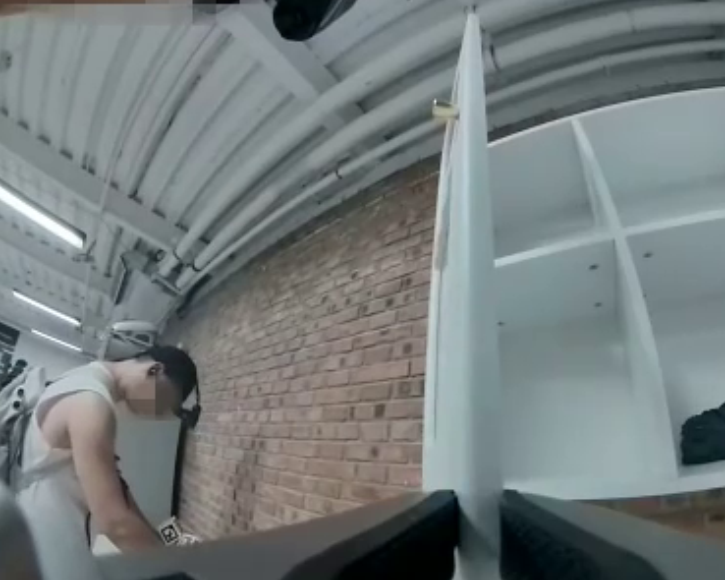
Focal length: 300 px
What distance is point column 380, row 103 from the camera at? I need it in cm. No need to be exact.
155
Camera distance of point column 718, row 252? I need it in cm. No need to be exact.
23
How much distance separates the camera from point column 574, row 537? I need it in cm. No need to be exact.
5
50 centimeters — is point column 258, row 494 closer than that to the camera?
nope
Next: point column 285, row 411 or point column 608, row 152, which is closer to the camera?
point column 608, row 152
